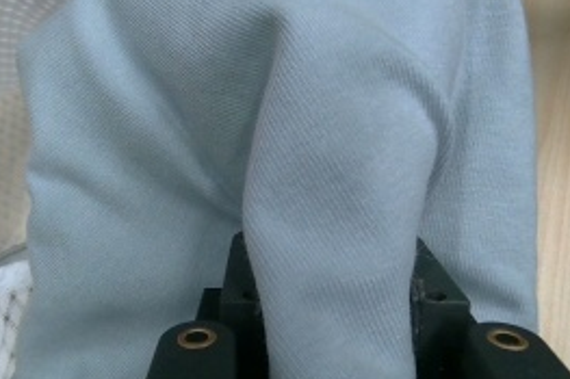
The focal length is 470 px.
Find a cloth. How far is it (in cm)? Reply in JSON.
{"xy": [295, 109], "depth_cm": 7.5}
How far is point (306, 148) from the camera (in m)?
0.074
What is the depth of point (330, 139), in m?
0.074
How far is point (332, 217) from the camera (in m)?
0.073
